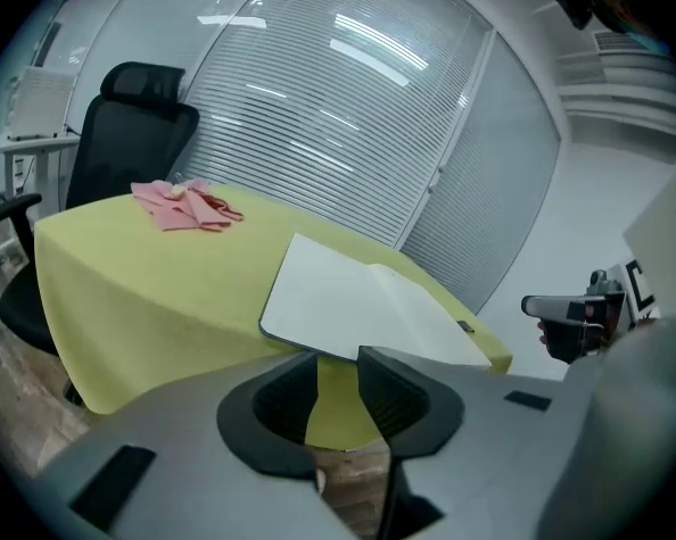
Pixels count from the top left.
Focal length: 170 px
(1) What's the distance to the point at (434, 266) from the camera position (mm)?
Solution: Approx. 882 mm.
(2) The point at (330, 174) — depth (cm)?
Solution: Approx. 57.6 cm.
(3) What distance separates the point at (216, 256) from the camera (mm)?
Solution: Approx. 154 mm.
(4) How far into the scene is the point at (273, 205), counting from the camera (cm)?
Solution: Approx. 49.8 cm.
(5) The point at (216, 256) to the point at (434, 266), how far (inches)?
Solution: Approx. 38.7 in.
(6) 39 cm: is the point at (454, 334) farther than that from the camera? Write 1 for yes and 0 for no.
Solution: 0
